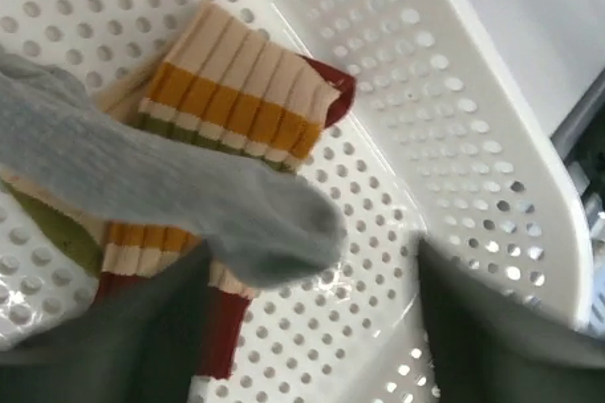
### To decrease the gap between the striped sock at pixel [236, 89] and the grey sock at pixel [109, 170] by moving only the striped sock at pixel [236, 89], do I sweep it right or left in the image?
left

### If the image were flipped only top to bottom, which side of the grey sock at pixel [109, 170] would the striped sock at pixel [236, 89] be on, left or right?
right

